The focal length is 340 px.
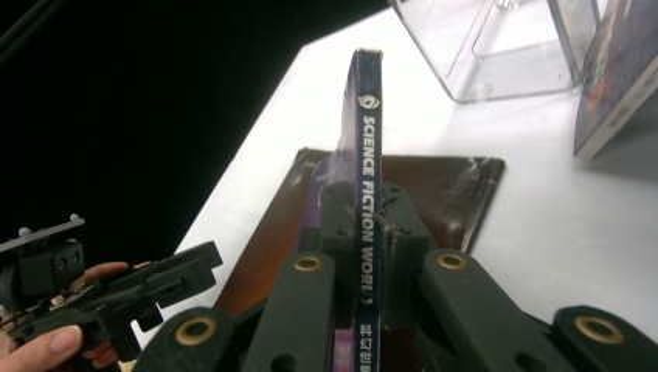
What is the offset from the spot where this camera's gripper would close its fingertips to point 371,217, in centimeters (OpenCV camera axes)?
(0.2, 0.1, -2.5)

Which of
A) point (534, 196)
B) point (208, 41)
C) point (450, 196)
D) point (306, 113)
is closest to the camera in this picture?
point (534, 196)

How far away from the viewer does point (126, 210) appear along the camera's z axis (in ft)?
3.720

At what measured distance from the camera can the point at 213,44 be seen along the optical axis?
1.256m

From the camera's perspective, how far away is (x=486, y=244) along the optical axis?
0.178 meters

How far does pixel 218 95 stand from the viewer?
4.248ft

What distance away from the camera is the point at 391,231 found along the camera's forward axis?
8.1 centimetres

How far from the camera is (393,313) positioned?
8.1cm

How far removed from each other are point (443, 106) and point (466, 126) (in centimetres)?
3.5

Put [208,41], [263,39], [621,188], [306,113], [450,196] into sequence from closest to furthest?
[621,188], [450,196], [306,113], [208,41], [263,39]

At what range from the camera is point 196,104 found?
1245 mm

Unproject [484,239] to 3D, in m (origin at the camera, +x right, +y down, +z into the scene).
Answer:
(0.084, 0.028, 0.180)

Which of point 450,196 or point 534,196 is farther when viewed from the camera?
point 450,196

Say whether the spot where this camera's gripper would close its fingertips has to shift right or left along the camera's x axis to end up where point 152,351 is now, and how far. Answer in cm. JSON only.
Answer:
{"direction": "left", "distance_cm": 3.6}

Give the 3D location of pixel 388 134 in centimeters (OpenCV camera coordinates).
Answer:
(5.1, -4.5, 28.7)

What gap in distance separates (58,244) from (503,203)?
310 millimetres

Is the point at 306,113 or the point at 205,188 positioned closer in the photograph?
the point at 306,113

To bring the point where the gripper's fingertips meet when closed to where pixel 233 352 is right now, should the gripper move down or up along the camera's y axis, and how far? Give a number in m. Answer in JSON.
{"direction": "down", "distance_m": 0.021}

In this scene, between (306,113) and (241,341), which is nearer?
(241,341)

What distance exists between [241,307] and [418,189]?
0.578 ft

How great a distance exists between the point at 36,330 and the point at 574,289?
29.5cm

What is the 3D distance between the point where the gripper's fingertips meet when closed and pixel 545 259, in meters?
0.105

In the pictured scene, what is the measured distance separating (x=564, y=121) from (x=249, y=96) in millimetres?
1315

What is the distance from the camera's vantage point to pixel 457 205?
20.0 centimetres

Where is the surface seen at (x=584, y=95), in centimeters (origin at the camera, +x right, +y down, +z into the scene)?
(13.9, -5.0, 18.2)

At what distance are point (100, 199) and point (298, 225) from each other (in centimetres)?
106.1

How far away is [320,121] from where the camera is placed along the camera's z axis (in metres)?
0.383
